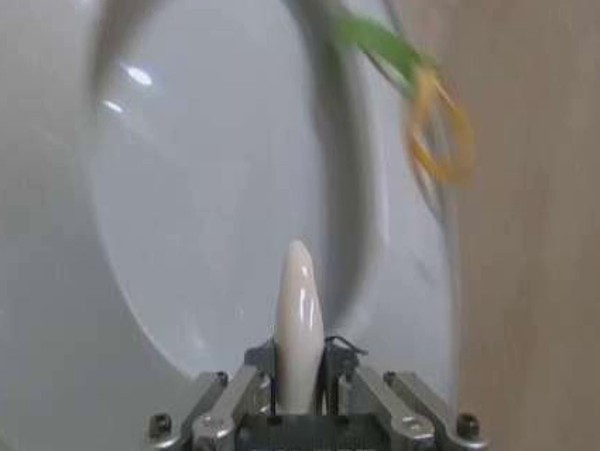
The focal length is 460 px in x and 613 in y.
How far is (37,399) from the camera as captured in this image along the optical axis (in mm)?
196

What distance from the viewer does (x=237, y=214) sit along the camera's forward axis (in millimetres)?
339

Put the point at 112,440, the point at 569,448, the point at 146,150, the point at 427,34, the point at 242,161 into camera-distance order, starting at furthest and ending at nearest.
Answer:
the point at 427,34
the point at 569,448
the point at 242,161
the point at 146,150
the point at 112,440

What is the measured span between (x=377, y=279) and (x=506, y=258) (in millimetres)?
459

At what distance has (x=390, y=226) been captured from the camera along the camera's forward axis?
1.084 feet

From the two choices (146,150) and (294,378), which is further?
(146,150)

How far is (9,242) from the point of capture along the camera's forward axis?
0.612 ft

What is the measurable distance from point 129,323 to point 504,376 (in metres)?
0.567

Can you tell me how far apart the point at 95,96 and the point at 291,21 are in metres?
0.193

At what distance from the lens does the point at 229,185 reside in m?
0.339

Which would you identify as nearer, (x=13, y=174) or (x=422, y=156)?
(x=13, y=174)

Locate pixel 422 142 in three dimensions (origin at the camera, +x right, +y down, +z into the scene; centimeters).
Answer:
(10.3, -5.3, 38.9)

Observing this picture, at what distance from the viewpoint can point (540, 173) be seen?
70.4 cm

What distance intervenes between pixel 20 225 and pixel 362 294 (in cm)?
19.9

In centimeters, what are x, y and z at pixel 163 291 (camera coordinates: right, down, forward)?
(-8.8, 3.2, 28.9)

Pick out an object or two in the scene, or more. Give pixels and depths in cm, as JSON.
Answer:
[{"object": "lid", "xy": [209, 168], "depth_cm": 33.1}]

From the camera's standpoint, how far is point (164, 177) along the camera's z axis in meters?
0.306

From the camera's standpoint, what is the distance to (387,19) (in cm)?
43.6
